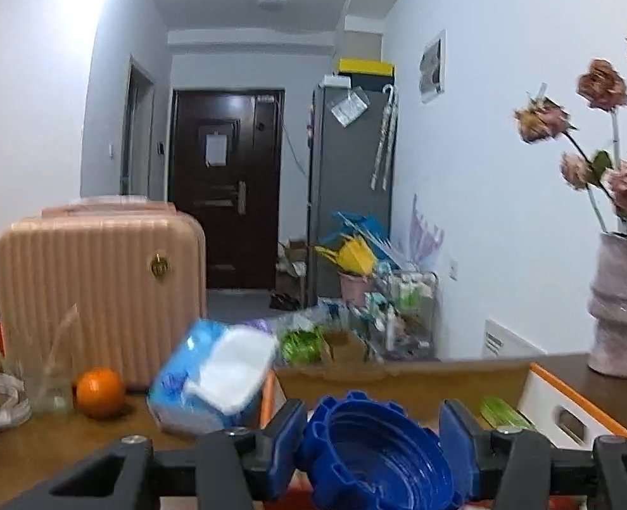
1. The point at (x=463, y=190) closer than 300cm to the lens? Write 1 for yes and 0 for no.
1
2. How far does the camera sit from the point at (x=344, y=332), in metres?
2.651m
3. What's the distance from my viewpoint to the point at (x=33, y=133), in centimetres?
248.3cm
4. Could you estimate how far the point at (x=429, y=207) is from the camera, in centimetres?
245.3cm
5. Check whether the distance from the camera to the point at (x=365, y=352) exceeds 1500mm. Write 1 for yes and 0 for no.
1
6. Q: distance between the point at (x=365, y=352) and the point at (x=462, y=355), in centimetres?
66.2cm
